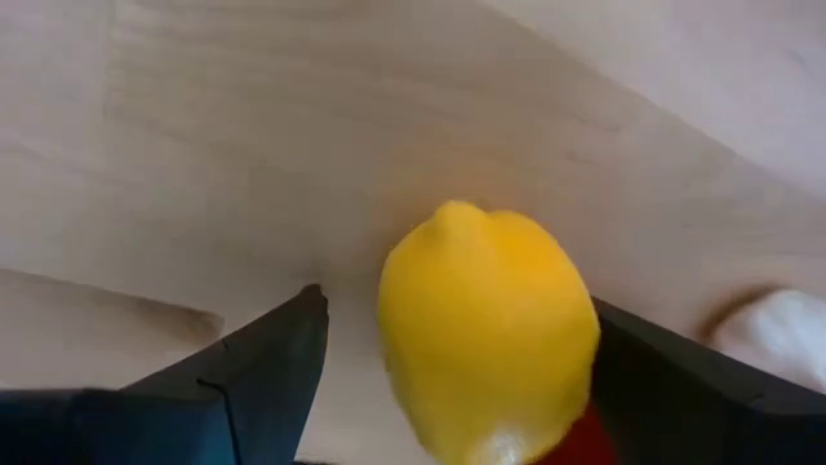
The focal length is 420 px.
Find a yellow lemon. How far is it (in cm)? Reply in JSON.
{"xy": [488, 328], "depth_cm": 7.7}
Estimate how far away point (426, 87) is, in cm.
8.2
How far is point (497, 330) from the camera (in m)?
0.076
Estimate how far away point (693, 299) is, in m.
0.131
